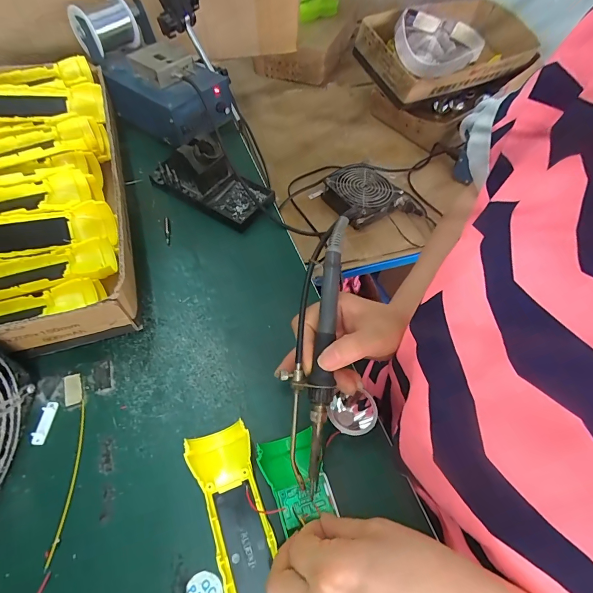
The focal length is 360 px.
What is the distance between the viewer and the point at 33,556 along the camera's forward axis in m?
0.261

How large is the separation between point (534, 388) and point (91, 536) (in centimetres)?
32.6

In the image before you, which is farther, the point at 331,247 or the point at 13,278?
the point at 13,278

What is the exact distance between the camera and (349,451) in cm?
35.1

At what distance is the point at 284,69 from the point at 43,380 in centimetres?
103.5

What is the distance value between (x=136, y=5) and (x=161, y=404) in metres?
0.596

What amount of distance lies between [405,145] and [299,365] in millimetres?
801

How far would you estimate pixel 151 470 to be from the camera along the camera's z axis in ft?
0.985

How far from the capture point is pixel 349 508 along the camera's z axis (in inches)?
13.03

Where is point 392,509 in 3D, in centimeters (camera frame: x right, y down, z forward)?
(8.8, 19.7, 32.7)

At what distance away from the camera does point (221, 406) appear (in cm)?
33.2

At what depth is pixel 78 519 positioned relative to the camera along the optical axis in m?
0.276

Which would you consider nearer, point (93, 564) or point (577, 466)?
point (577, 466)

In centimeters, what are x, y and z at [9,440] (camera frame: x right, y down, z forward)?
(-24.1, 12.1, 29.1)

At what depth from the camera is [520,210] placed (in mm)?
216

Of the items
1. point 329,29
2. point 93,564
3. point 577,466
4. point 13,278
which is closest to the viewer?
point 577,466

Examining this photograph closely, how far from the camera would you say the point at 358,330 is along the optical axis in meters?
0.271

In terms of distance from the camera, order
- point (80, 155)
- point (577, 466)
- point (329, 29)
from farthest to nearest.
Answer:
point (329, 29) > point (80, 155) > point (577, 466)

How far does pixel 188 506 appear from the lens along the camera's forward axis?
289 millimetres

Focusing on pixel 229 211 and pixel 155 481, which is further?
pixel 229 211

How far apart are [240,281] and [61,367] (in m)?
0.201

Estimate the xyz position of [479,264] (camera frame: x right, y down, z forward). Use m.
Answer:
(0.113, -0.020, 0.224)

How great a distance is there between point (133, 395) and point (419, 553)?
0.268 meters
